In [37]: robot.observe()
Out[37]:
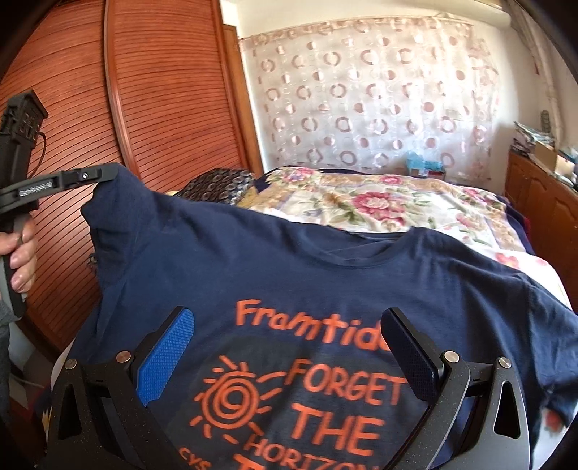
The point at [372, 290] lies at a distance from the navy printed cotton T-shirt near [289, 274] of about 10.5 cm.
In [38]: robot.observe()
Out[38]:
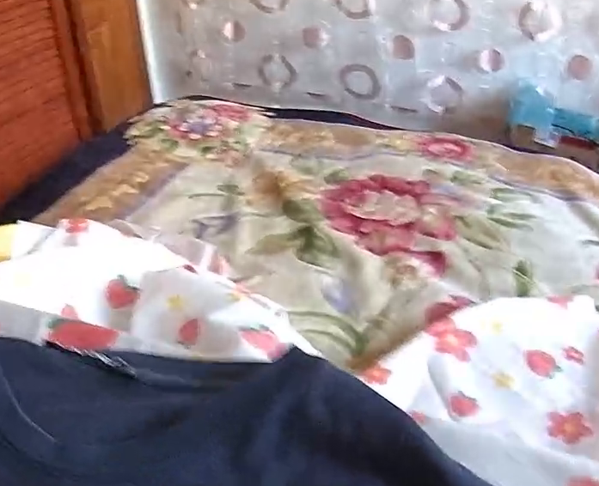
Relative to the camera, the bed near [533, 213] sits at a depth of 102.4 cm.
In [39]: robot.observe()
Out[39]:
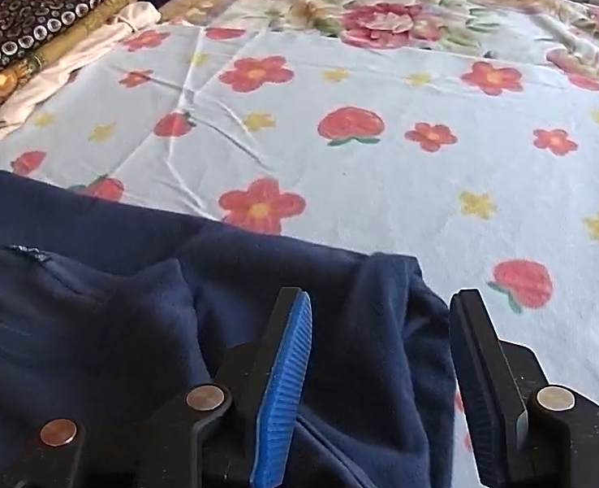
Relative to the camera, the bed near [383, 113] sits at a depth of 38.0 cm.
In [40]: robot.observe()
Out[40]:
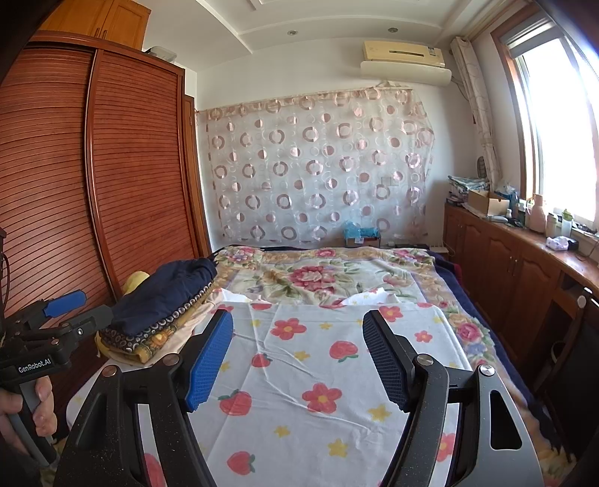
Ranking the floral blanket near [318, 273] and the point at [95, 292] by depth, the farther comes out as the floral blanket near [318, 273].
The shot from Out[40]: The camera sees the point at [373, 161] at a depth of 197.9 cm.
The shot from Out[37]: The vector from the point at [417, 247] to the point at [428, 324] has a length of 13.0 cm.
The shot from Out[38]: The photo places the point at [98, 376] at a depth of 27.8 cm.
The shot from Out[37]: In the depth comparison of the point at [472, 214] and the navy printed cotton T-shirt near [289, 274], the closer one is the navy printed cotton T-shirt near [289, 274].
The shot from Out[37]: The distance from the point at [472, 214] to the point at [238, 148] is 133.8 cm.
